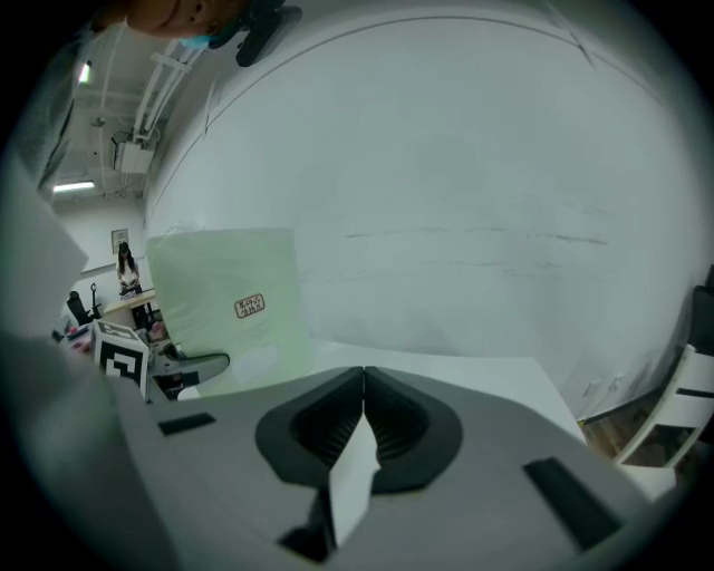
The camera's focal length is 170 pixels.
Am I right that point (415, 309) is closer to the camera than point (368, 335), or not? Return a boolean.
True
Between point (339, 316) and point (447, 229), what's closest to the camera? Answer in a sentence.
In the depth comparison of point (339, 316) and point (447, 229), the closer one is point (447, 229).
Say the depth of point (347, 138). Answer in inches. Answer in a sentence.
From where the picture was taken, point (347, 138) is about 19.8 in away.
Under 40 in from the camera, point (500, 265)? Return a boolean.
True
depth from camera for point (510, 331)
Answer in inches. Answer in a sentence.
The camera is separated from point (510, 331) by 18.5 in.
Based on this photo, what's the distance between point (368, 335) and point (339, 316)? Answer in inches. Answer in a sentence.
Point (339, 316) lies at a distance from point (368, 335) of about 5.6 in.
